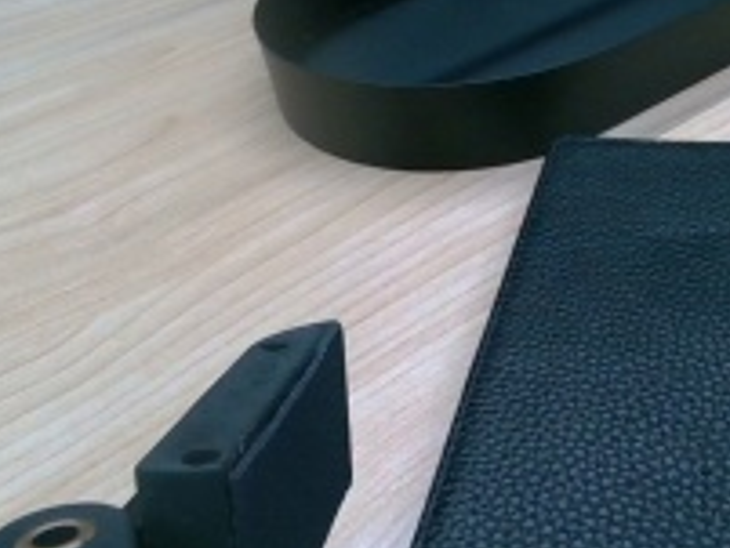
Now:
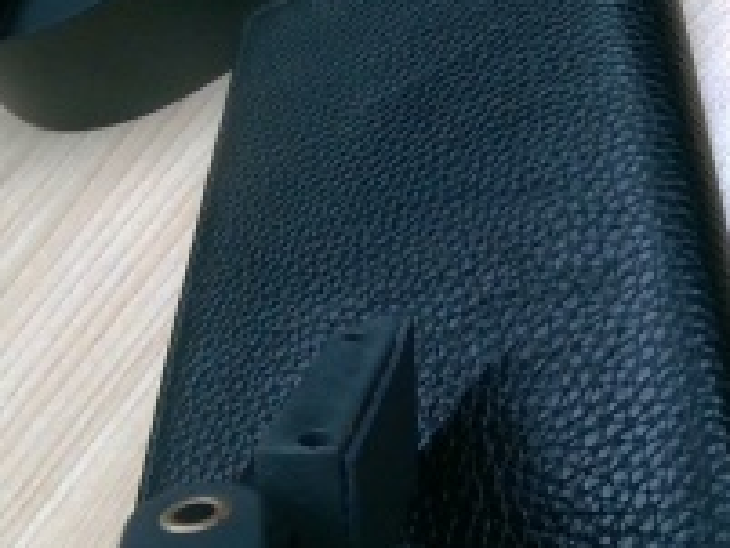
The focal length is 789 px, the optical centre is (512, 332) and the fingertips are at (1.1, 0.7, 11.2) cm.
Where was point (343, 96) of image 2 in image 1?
[637, 222]
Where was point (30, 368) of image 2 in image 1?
[290, 324]
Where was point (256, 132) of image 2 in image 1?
[559, 223]
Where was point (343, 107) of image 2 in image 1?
[636, 229]
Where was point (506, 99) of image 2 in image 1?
out of view
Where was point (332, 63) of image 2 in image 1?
[629, 197]
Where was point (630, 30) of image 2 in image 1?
out of view
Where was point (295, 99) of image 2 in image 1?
[595, 211]
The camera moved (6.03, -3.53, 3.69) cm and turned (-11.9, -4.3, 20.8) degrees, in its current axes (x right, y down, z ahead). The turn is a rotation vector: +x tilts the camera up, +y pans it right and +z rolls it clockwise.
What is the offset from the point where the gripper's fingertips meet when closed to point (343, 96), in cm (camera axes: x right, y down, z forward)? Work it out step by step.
In image 1: (637, 222)
Lens distortion: small
Without the rotation = (637, 222) rotated by (11.9, 4.3, -20.8) degrees = (625, -4)
Shift in x = 625 − 343 = 282 px
Pixels from centre = 625 − 512 = 113 px
Depth = (focal length × move right − pixels from centre × move ahead) ÷ shift = (789 × 6.03 − 113 × 3.69) ÷ 282 = (4757.67 − 416.97) ÷ 282 = 4340.7 ÷ 282 = 15.4 cm
Right of the camera = (x − centre x) × depth ÷ focal length = (343 − 512) × 15.4 ÷ 789 = -3.3 cm
Down from the camera = (y − centre y) × depth ÷ focal length = (96 − 332) × 15.4 ÷ 789 = -4.6 cm
From the fingertips = (right, down, depth) − fingertips = (-3.3, -4.6, 15.4) − (1.1, 0.7, 11.2) = (-4.4, -5.3, 4.2) cm
Would closing now pinch that exact spot? no
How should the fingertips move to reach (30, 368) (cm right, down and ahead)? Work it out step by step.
In image 1: (290, 324)
Lens distortion: small
Without the rotation = (290, 324) rotated by (11.9, 4.3, -20.8) degrees = (331, 232)
Shift in x = 331 − 30 = 301 px
Pixels from centre = 331 − 512 = -181 px
Depth = (focal length × move right − pixels from centre × move ahead) ÷ shift = (789 × 6.03 − (-181) × 3.69) ÷ 301 = (4757.67 − (-667.89)) ÷ 301 = 5425.56 ÷ 301 = 18.0 cm
Right of the camera = (x − centre x) × depth ÷ focal length = (30 − 512) × 18.0 ÷ 789 = -11.0 cm
Down from the camera = (y − centre y) × depth ÷ focal length = (368 − 332) × 18.0 ÷ 789 = 0.8 cm
From the fingertips = (right, down, depth) − fingertips = (-11.0, 0.8, 18.0) − (1.1, 0.7, 11.2) = (-12.1, 0.1, 6.8) cm
Would closing now pinch that exact spot? no
